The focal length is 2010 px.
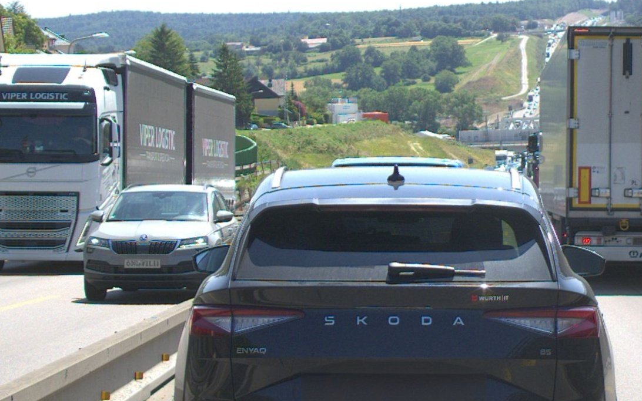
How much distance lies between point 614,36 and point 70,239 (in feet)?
38.6

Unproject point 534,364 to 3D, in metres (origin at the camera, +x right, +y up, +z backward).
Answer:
(0.79, -0.61, -7.45)

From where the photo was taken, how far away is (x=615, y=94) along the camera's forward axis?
1180 inches

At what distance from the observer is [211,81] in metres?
47.1

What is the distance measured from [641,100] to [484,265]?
22879 mm

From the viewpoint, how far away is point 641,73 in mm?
29977

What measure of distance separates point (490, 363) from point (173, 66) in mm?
34546

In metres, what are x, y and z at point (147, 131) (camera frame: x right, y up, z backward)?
(-3.35, 1.32, -39.17)

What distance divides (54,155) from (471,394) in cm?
3010

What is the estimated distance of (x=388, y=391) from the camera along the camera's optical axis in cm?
748

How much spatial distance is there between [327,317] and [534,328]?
0.79 meters

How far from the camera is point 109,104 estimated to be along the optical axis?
121 ft

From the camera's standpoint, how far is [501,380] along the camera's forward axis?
24.2 ft

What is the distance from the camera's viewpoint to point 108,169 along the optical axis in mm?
36934

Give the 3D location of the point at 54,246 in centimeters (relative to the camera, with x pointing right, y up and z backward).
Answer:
(-484, -83, -3695)

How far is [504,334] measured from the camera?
24.2 feet

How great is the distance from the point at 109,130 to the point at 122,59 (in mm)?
1409

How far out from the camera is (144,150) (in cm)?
3736
